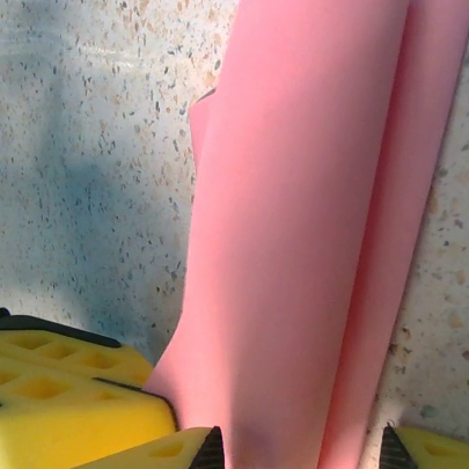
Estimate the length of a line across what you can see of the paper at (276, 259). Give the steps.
Actual size ≈ 4.3 cm
Endpoints: (190, 238), (400, 290)
Apparent size = sqrt((400 - 190)^2 + (290 - 238)^2) = 216 px
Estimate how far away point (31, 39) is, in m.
0.19
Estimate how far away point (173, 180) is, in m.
0.13
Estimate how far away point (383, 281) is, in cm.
8.4
